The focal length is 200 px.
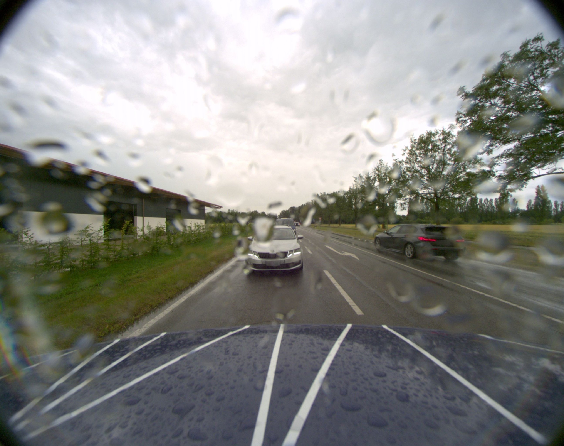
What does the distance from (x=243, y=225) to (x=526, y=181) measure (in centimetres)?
3343

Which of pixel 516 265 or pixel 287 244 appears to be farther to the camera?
pixel 516 265

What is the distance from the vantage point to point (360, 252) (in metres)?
10.6

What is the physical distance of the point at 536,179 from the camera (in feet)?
42.5

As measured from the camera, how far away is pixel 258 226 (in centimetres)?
5597

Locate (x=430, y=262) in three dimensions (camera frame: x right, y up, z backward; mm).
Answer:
(5075, -1271, -6829)

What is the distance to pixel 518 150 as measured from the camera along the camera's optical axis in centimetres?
982

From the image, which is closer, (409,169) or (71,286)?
(71,286)

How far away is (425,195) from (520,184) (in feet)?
34.9

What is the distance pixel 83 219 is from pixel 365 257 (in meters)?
31.0

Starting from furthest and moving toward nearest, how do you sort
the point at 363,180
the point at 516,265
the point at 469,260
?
the point at 363,180 > the point at 516,265 > the point at 469,260

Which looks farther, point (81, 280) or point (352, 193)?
point (352, 193)

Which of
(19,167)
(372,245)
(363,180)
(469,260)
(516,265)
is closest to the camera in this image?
(469,260)

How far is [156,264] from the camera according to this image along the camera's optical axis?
32.0 ft

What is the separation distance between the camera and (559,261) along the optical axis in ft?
27.2

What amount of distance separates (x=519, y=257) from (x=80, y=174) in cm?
3504

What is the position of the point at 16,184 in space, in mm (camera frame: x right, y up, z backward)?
(-23669, 3570, -17594)

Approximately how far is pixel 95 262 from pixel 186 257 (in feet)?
13.8

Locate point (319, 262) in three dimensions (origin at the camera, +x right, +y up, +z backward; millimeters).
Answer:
(1494, -1519, -8052)

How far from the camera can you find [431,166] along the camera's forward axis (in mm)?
21933

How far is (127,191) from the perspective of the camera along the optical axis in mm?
30147

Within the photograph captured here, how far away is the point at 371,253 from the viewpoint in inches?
394

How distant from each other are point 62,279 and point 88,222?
24.1m
